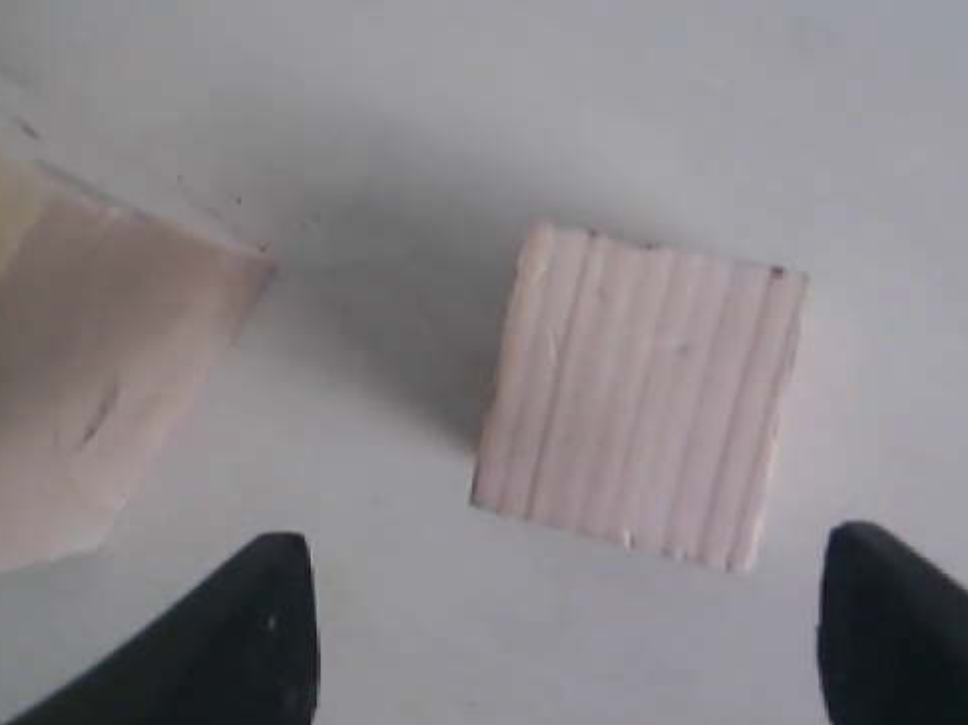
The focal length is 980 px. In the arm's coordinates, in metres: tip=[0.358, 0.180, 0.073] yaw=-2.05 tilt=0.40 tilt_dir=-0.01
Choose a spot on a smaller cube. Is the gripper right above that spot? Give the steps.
Smaller cube: at (644, 393)
Where the gripper would land: (609, 534)
Error right in the image: about 0.005 m
Error up in the image: about 0.024 m
Image right, in the arm's axes = (cos(yaw), sin(yaw)) = (cos(-2.05), sin(-2.05)) = (-0.461, -0.887)
Image up, in the arm's axes = (-sin(yaw), cos(yaw)) = (0.887, -0.461)
Move = error right * image right + error up * image up = 0.005 * (-0.461, -0.887) + 0.024 * (0.887, -0.461) = (0.019, -0.015) m
Target = tip + move = (0.358, 0.180) + (0.019, -0.015) = (0.377, 0.165) m
Distance to move = sqrt(0.019^2 + (-0.015)^2) = 0.024 m
Lined up (within 0.02 m)? 0.024 >= 0.02, so no
